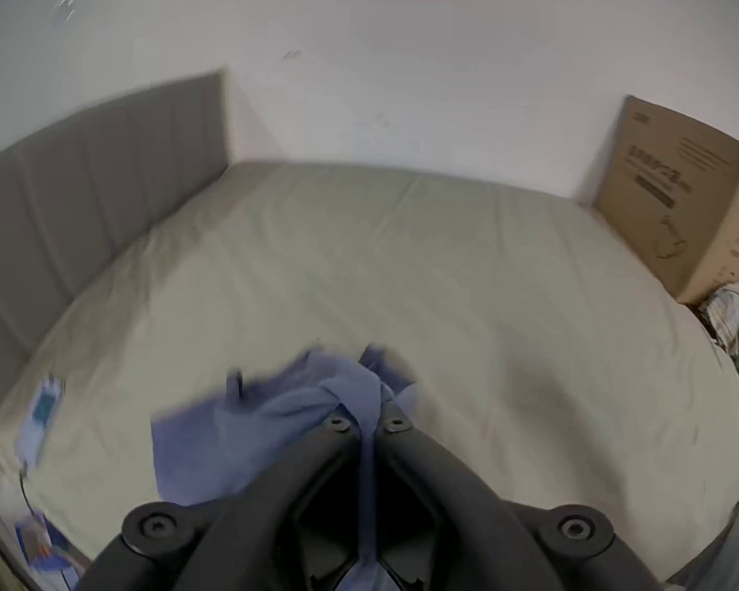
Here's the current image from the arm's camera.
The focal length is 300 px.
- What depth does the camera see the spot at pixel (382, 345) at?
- About 427 millimeters.
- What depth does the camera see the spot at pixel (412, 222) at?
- About 694 millimeters.
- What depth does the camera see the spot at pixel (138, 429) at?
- About 288 millimeters.
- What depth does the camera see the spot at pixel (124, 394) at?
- About 317 millimeters.
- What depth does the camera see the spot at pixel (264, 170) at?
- About 927 millimeters.
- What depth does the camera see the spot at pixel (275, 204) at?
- About 734 millimeters.
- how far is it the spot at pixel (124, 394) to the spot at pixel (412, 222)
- Roughly 669 millimeters in a straight line.
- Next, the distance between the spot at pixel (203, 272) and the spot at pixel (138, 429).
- Somewhere around 320 millimeters.
